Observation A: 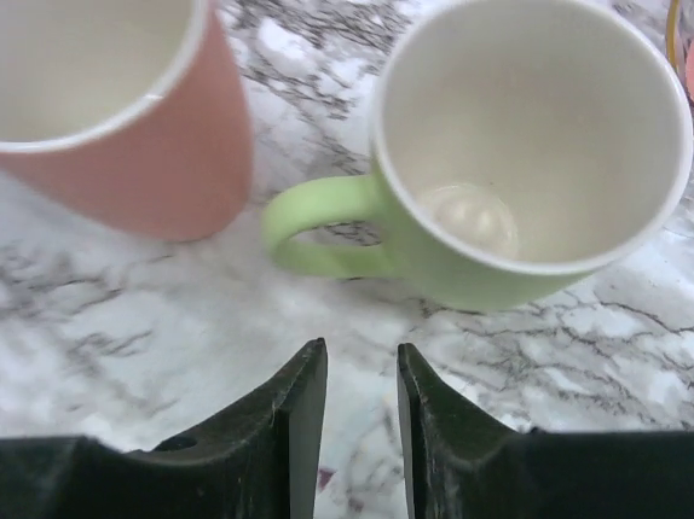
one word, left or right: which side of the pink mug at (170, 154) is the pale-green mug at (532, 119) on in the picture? Right
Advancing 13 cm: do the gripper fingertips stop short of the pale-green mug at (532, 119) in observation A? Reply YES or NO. NO
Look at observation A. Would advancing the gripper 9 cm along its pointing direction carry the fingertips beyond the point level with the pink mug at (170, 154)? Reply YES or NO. YES
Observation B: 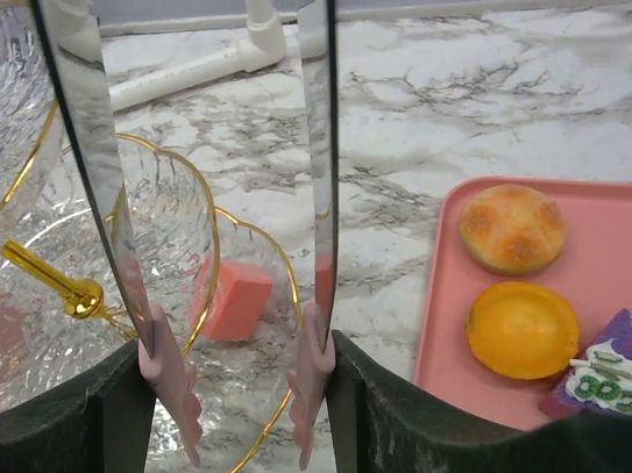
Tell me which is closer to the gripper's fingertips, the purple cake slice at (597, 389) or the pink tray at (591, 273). The purple cake slice
